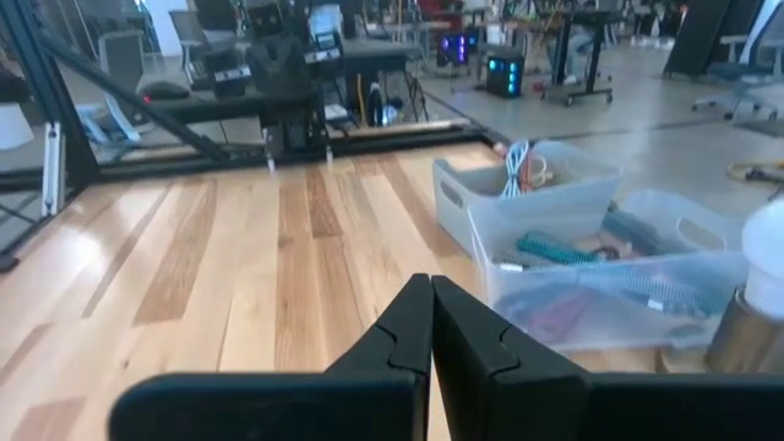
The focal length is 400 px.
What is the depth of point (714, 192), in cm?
235.8
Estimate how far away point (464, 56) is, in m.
4.655
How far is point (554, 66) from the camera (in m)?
4.296
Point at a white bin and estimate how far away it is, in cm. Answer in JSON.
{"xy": [583, 169], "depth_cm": 51.0}
